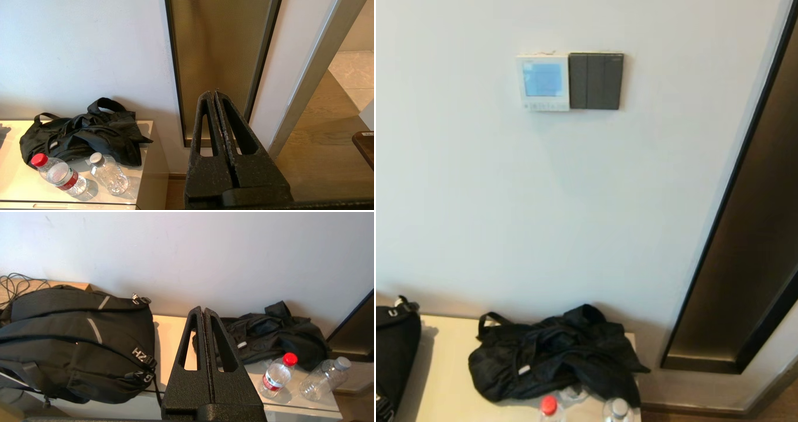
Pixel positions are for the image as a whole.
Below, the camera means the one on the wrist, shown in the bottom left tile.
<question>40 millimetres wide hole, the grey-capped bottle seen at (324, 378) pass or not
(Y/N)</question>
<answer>N</answer>
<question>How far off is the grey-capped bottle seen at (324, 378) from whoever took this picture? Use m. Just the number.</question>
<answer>0.540</answer>
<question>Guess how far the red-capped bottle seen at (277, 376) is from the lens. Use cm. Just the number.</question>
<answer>52.5</answer>
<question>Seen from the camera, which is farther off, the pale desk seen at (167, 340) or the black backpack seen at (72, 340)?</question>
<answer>pale desk</answer>
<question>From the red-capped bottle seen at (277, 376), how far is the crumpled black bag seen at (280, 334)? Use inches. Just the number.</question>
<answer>6.0</answer>
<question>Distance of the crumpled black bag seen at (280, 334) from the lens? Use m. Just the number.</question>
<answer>0.616</answer>
